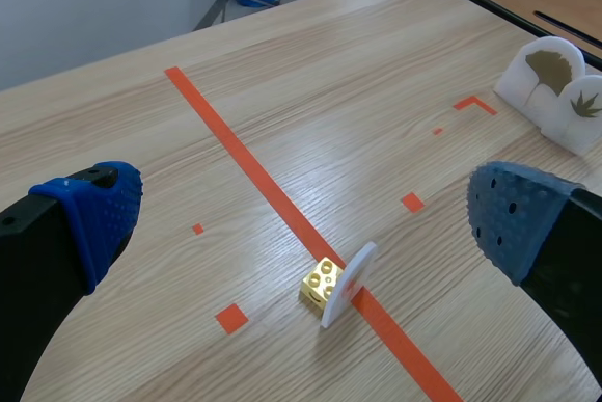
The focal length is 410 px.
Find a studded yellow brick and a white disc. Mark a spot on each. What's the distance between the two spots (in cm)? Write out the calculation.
Studded yellow brick: at (317, 285), depth ≈ 33.8 cm
White disc: at (354, 276), depth ≈ 30.9 cm
Gap across the image ≈ 2.9 cm
Depth gap = 33.8 - 30.9 = 2.9 cm
Distance = √(gap across the image² + depth gap²) = √(2.9² + 2.9²) = 4.1 cm
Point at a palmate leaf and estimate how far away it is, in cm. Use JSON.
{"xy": [584, 108], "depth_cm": 45.4}
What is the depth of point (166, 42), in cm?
57.9
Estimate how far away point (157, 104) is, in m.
0.494
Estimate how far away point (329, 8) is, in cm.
66.8
